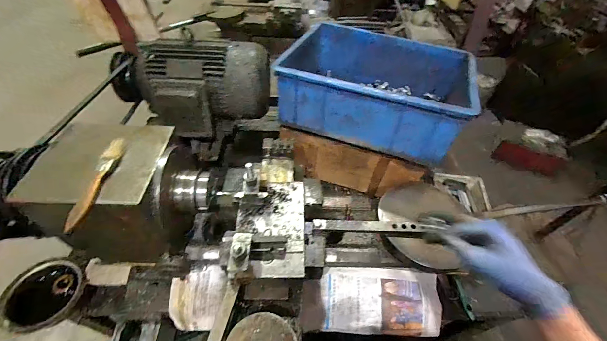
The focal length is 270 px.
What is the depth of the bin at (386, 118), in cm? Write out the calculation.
Opposite edges: (271, 67), (480, 112)
Real size parallel to the image plane: about 51.1 cm
Size in pixels = sqrt((480 - 271)^2 + (112 - 67)^2) = 214 px
Distance = focal length * real size / size in pixels = 270 * 51.1 / 214 = 64.5 cm
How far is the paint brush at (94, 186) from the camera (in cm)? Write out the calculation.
Opposite edges: (123, 138), (63, 232)
Real size parallel to the image plane: about 15.0 cm
Size in pixels = sqrt((123 - 63)^2 + (232 - 138)^2) = 112 px
Distance = focal length * real size / size in pixels = 270 * 15.0 / 112 = 36.2 cm
